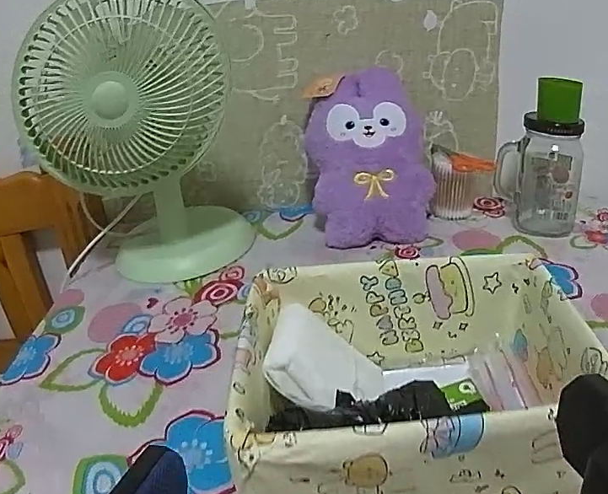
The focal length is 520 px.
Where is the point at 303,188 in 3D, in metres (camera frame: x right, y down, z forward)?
(-0.002, -0.080, 0.711)

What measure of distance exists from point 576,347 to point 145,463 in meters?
0.243

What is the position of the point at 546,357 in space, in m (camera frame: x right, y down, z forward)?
(0.151, 0.068, 0.293)

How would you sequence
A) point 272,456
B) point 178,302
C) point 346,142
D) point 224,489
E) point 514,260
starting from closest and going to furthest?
point 272,456, point 224,489, point 514,260, point 178,302, point 346,142

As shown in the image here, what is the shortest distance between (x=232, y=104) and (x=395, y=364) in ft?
1.433

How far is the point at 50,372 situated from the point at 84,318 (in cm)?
8.5

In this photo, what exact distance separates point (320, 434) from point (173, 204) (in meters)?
0.432

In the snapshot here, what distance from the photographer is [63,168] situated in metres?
0.474

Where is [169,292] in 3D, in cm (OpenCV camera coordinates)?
(-14.3, 4.5, 53.7)

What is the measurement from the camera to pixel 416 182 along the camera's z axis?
0.574m

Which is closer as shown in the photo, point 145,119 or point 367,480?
point 367,480

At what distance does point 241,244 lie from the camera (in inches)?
23.73

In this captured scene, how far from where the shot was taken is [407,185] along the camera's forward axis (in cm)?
56.8

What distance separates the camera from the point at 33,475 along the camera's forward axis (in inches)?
12.60

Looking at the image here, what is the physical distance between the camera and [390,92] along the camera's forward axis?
1.985 feet

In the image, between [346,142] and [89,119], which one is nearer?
[89,119]

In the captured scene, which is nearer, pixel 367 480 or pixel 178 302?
pixel 367 480

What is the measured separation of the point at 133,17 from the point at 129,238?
0.297m

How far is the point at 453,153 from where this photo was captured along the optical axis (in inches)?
24.35

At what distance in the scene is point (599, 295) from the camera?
1.474 feet

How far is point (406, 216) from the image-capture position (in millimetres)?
569

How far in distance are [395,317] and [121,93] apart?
0.302 m

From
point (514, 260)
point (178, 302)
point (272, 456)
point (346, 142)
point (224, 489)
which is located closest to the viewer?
point (272, 456)
